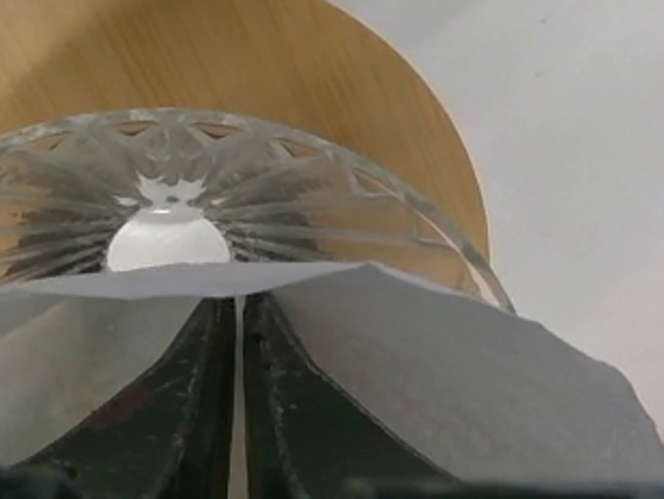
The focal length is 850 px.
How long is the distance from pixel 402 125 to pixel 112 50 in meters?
0.051

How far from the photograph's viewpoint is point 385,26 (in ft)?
0.926

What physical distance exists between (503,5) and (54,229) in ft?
0.673

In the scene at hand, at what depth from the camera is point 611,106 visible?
0.309 meters

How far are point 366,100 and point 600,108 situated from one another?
7.48 inches

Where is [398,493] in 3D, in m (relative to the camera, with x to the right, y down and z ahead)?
(0.003, 0.010, 0.035)

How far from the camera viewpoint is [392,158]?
0.485 ft

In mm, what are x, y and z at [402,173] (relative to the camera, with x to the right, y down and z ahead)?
(12, -14, 149)

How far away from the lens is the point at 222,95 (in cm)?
13.8

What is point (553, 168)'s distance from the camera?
12.37 inches

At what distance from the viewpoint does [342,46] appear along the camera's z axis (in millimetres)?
139

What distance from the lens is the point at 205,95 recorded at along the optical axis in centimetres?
13.8

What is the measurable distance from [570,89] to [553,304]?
0.279 ft

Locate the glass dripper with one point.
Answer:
(153, 175)

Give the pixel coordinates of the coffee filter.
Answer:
(432, 358)

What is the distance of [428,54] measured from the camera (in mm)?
289
